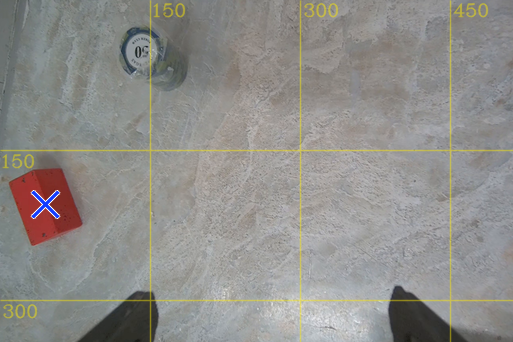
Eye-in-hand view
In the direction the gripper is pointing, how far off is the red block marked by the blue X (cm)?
12.6
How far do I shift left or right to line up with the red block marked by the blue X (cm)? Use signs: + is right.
-19.9
